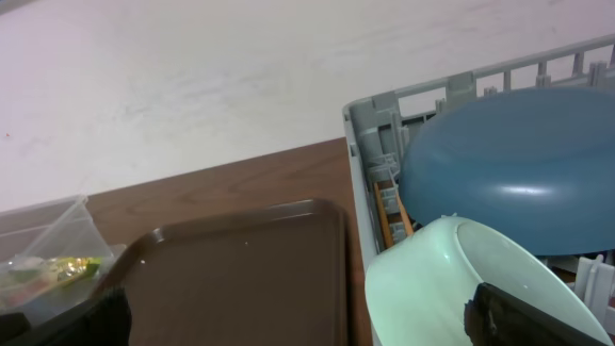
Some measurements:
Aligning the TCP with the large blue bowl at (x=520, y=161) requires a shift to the right.
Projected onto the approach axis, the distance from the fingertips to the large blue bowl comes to 15.0 cm.
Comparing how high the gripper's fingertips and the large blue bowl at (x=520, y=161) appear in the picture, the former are lower.
